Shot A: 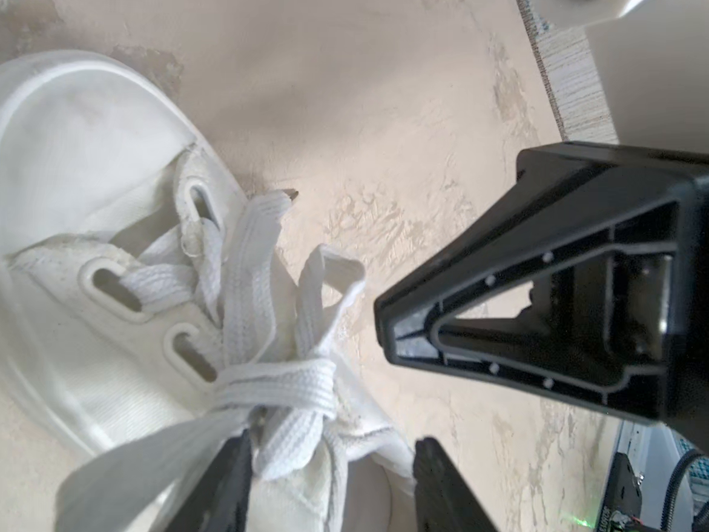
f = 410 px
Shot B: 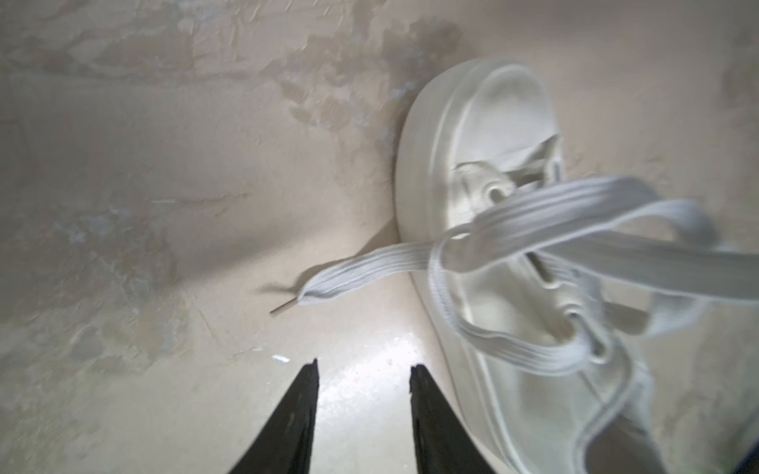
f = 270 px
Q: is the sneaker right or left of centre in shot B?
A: right
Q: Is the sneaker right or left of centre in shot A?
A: left
